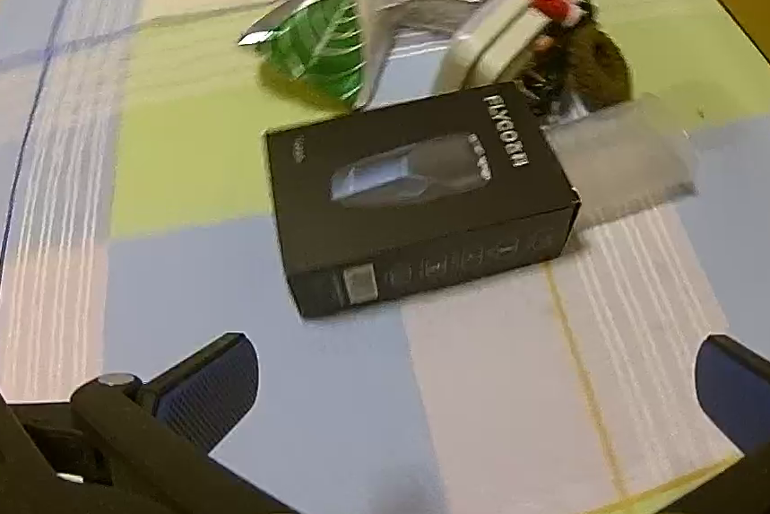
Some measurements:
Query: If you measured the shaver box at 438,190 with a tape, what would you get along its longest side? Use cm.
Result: 12.4 cm.
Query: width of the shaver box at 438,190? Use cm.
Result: 8.5 cm.
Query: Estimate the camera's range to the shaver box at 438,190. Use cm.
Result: 28.1 cm.
